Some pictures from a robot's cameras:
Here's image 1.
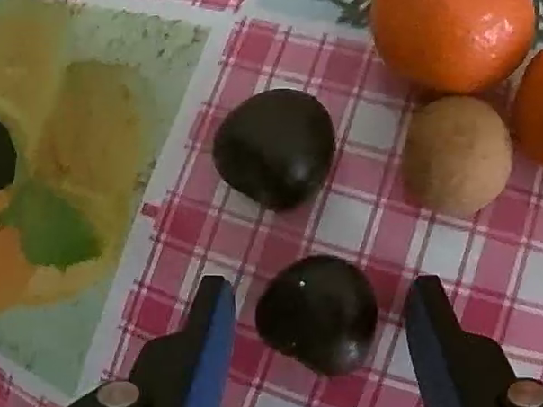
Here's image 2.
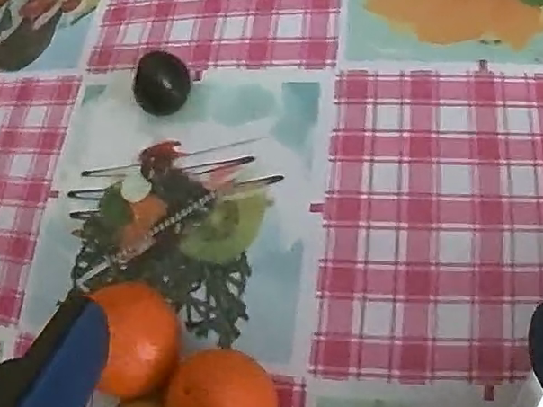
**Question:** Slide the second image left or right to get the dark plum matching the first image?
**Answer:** right

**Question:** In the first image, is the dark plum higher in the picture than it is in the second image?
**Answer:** no

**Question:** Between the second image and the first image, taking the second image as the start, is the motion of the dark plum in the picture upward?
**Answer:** no

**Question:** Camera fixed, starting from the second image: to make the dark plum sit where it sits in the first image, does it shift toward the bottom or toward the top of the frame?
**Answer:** toward the bottom

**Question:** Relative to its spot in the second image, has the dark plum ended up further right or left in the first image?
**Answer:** right

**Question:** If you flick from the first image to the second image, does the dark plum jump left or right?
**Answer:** left

